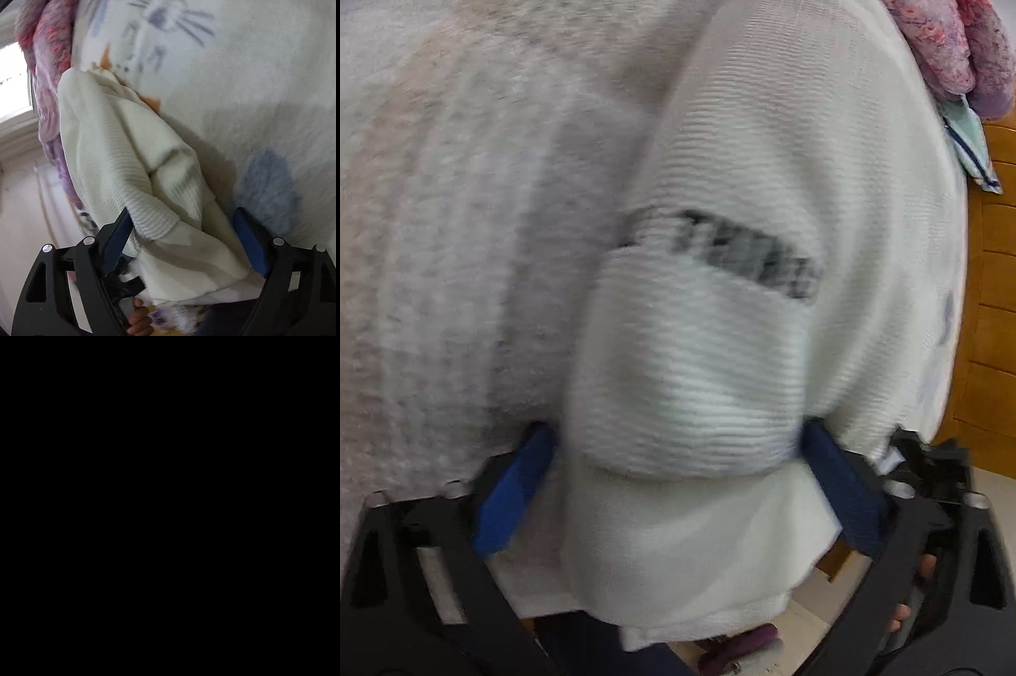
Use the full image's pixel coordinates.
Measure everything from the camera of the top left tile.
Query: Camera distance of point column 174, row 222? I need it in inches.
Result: It's roughly 4 inches from the lens.
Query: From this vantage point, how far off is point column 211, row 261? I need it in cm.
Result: Estimated at 9 centimetres.
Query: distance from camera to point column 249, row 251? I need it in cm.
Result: 7 centimetres from the camera.
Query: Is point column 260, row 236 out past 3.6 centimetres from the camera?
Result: Yep
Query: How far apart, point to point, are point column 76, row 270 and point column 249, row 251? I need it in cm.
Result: The distance is about 9 centimetres.
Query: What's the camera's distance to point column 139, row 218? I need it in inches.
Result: It's roughly 4 inches from the lens.
